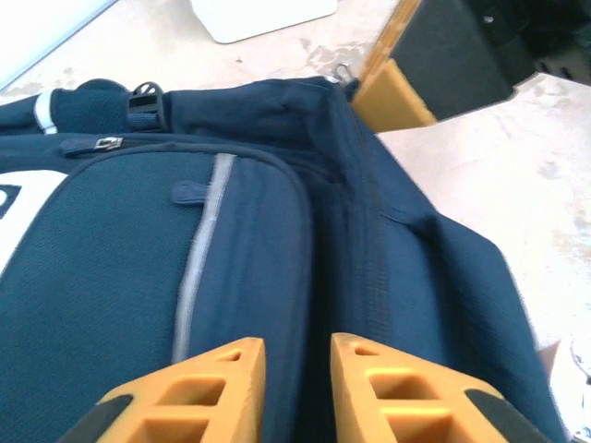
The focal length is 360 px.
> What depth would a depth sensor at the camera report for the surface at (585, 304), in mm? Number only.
235
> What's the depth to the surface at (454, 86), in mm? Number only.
146
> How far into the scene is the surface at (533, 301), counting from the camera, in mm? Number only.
238
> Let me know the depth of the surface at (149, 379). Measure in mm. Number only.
70
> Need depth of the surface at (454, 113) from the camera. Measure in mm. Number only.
151
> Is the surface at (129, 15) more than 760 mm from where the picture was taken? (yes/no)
No
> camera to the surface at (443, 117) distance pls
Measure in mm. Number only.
152
